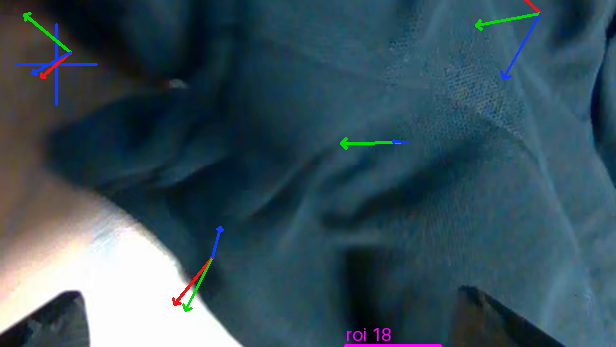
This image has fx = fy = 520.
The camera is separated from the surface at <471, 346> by 0.090 metres.
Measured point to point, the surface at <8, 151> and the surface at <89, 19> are 0.035 metres apart.
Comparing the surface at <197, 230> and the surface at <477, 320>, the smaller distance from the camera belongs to the surface at <477, 320>.
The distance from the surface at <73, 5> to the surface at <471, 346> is 0.109 metres.
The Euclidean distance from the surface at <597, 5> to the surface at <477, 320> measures 0.144 metres.
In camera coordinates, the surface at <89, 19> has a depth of 0.115 metres.
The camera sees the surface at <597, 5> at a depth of 0.182 metres.
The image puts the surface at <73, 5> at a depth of 0.113 metres.
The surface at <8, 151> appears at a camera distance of 0.110 metres.
